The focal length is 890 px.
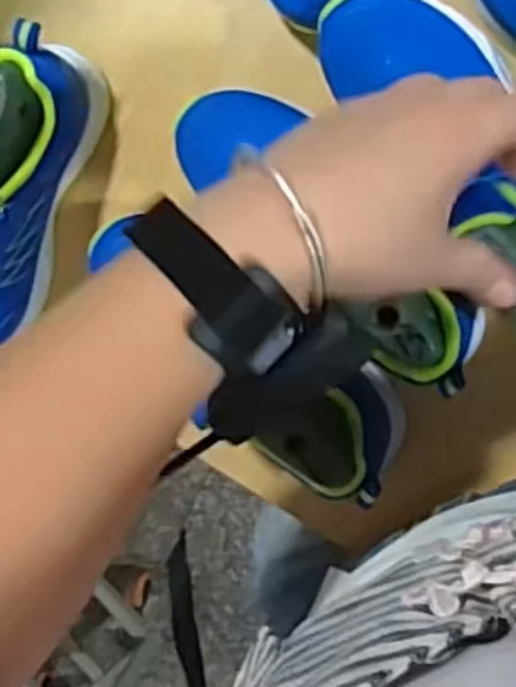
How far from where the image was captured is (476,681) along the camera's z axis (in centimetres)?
23.7

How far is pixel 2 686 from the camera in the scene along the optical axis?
1.065 feet

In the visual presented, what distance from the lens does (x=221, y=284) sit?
0.314m

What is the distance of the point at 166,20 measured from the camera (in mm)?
534

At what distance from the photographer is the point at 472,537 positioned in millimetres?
370

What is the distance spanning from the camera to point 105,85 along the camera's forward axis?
1.789ft

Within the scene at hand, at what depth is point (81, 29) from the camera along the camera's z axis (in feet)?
1.784

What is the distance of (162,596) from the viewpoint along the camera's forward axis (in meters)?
1.405

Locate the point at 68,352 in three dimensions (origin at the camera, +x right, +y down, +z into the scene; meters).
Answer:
(-0.065, 0.001, 0.314)

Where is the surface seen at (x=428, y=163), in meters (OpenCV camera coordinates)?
(0.067, -0.071, 0.336)

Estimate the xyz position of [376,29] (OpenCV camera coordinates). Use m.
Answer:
(0.062, -0.166, 0.446)

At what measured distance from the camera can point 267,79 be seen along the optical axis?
52.8 cm
